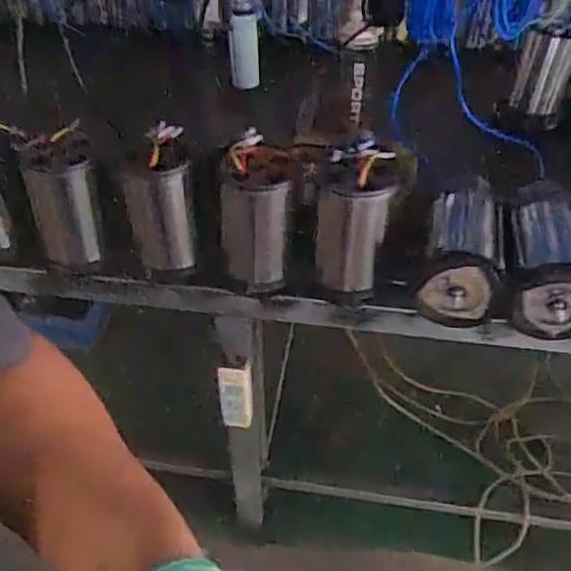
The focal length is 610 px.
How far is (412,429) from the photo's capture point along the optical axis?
1.544m

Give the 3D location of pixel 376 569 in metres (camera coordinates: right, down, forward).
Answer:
(0.212, 0.663, 1.420)

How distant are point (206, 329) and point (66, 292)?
0.802ft

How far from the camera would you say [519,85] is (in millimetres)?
1344

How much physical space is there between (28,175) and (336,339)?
0.879 m

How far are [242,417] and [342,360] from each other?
496 mm

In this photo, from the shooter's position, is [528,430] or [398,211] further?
[528,430]

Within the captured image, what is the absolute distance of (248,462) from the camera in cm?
138.6

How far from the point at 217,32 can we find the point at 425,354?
95.5 cm

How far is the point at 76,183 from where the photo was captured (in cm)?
90.5

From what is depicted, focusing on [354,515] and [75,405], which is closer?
[75,405]

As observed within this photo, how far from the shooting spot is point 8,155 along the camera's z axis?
0.911m

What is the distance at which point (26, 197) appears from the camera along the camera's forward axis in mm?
943

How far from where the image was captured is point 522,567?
1.329 m

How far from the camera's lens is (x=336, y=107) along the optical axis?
1319 mm

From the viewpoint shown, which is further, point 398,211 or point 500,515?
point 500,515

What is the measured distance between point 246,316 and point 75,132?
38.7cm

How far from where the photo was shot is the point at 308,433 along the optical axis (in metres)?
1.537

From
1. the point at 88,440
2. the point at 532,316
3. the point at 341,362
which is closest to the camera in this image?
the point at 88,440

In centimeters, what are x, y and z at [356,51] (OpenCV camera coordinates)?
(13.3, -43.9, 114.0)

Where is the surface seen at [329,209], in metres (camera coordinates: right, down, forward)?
(0.063, -0.108, 0.862)

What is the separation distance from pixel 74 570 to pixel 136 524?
4.4 centimetres

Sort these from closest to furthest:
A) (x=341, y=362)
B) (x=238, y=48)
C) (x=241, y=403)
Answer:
(x=241, y=403) < (x=238, y=48) < (x=341, y=362)
